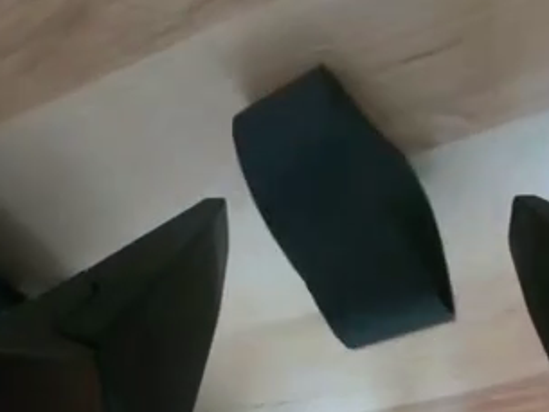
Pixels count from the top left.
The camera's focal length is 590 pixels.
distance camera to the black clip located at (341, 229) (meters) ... 0.10
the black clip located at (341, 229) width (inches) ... 1
